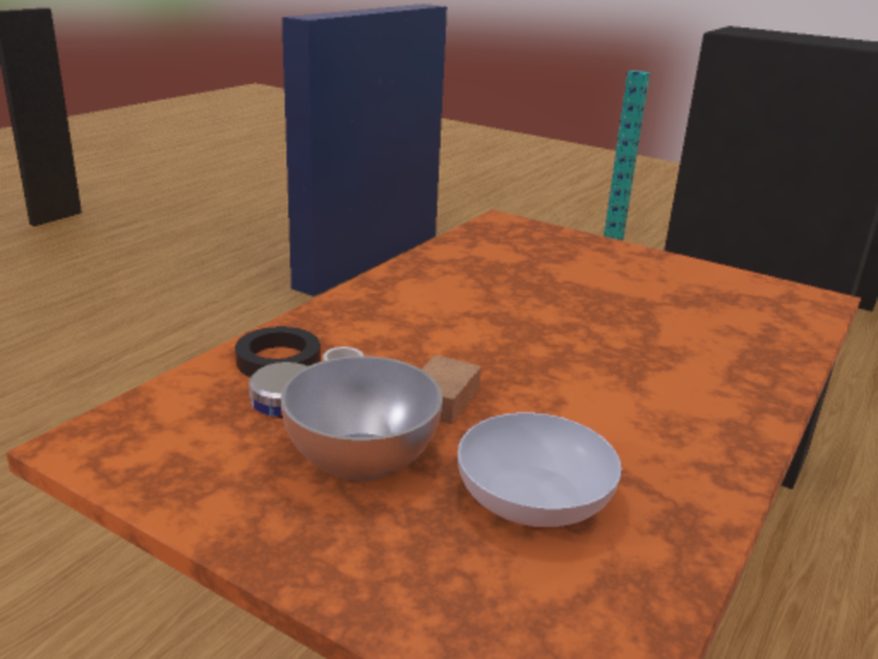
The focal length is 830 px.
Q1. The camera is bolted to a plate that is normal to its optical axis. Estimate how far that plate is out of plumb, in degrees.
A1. 26 degrees

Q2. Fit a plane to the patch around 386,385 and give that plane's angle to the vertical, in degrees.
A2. 17 degrees

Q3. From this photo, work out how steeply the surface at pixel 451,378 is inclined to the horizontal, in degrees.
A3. 0 degrees

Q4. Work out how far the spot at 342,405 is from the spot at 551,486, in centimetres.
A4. 26.1 centimetres

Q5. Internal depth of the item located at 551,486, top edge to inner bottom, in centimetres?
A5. 4.8 centimetres

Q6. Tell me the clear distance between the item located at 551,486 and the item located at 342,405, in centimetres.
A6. 2.9 centimetres

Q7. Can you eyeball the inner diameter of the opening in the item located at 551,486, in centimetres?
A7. 16.6 centimetres

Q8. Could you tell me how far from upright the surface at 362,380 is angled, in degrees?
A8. 15 degrees

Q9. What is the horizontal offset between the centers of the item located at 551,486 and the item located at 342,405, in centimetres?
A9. 19.8 centimetres

